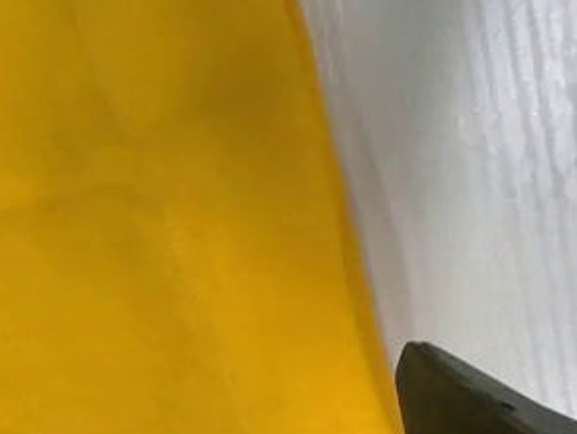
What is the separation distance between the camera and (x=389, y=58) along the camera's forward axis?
6.56 inches

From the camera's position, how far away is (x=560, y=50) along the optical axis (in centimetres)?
16.5

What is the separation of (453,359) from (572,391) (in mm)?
82

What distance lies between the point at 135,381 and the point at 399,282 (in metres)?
0.076

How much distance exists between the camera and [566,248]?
0.185 m

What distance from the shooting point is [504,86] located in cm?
16.8

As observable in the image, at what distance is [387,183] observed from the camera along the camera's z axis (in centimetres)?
17.9

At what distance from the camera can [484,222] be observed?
0.182 meters

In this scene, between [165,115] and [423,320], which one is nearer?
[165,115]

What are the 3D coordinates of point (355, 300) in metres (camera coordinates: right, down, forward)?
(0.016, 0.020, 0.192)

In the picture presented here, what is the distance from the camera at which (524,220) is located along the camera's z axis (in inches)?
7.16

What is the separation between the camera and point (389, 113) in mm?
172

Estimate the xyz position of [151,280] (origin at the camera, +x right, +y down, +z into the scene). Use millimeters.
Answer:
(-34, 16, 192)

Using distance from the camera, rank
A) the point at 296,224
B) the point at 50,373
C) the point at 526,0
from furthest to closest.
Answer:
the point at 50,373 → the point at 296,224 → the point at 526,0

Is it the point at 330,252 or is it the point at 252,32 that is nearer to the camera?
the point at 252,32

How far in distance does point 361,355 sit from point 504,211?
0.050 metres

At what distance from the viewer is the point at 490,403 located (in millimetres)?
112

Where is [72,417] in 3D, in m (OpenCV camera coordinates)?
(-0.062, 0.057, 0.215)

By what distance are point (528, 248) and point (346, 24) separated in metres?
0.067

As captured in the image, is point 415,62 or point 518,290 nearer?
point 415,62

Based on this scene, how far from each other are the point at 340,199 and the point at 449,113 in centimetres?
3.0

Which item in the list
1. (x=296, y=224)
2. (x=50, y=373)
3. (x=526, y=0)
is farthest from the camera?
(x=50, y=373)

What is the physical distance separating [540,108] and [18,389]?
0.500 feet
